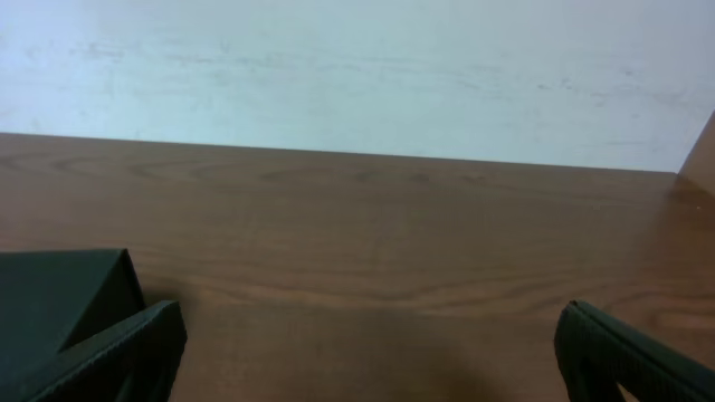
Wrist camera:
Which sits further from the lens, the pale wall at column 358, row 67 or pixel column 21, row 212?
the pale wall at column 358, row 67

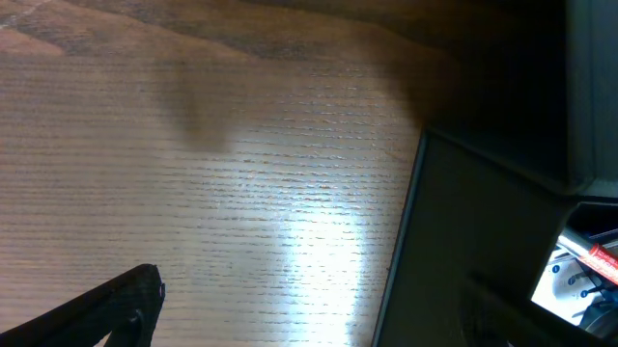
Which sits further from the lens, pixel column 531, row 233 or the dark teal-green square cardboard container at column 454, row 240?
the dark teal-green square cardboard container at column 454, row 240

